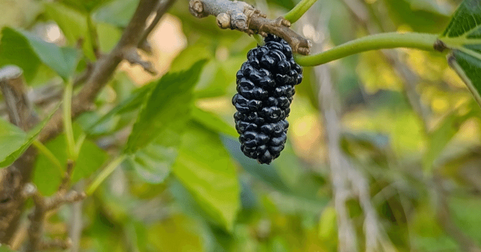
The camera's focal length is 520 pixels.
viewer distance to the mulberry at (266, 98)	5in.
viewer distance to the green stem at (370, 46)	4in.
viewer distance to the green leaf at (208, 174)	7in.
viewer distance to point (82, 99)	6in.
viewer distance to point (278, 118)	5in.
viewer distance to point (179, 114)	6in.
